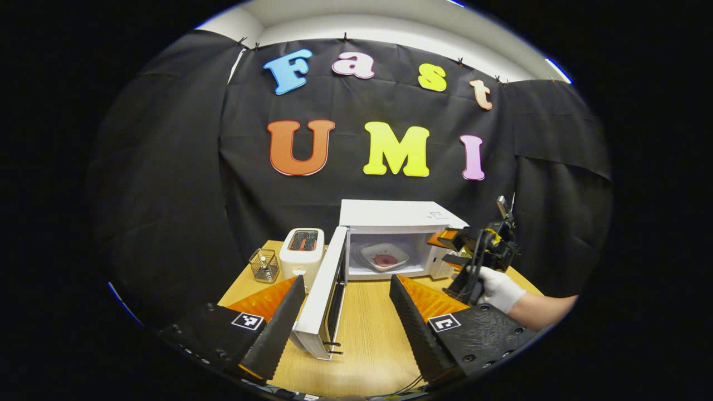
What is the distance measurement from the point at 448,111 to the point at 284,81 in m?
0.889

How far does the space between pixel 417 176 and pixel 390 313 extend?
2.342ft

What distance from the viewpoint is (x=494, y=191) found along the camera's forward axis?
0.854m

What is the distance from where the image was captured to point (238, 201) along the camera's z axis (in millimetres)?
740

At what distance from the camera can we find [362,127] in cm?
76.8

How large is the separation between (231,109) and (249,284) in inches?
34.78

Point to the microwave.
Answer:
(398, 236)

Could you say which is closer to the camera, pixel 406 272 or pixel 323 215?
pixel 406 272

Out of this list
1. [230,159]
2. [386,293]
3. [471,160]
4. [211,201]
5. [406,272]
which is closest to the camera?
[386,293]

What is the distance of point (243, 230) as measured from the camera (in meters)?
0.777

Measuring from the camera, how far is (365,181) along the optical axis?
83.1 centimetres

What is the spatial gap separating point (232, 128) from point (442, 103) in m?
1.106

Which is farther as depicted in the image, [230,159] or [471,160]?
[471,160]

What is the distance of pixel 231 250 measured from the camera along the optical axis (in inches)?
28.40

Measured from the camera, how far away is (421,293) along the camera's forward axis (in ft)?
0.347

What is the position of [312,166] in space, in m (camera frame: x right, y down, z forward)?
(-0.190, -0.194, 0.772)

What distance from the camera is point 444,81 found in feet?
2.321

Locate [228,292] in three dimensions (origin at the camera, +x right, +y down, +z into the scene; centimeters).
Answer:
(-39.5, 31.4, 38.8)
